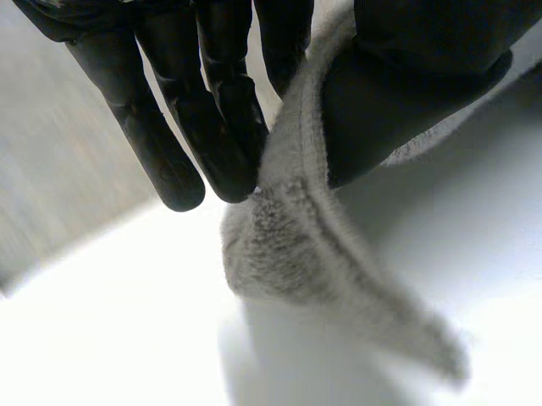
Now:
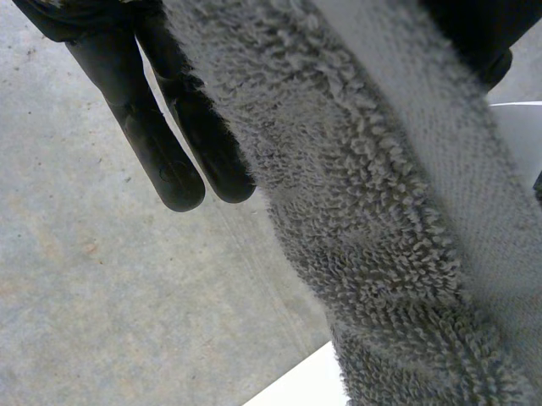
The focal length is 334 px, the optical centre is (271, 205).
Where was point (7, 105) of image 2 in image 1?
out of view
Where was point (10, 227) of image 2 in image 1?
out of view
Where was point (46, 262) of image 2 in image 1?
out of view
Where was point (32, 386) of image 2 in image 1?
out of view
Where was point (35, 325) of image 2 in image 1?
out of view
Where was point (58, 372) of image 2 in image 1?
out of view
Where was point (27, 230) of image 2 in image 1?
out of view
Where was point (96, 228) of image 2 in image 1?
out of view
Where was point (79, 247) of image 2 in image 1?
out of view
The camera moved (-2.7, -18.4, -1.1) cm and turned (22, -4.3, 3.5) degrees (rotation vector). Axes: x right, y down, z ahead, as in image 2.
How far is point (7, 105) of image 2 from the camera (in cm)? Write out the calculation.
In image 1: out of view, so can't triangulate
Estimated depth ≈ 57.8 cm
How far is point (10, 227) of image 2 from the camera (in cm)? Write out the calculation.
In image 1: out of view, so can't triangulate
Estimated depth ≈ 56.6 cm
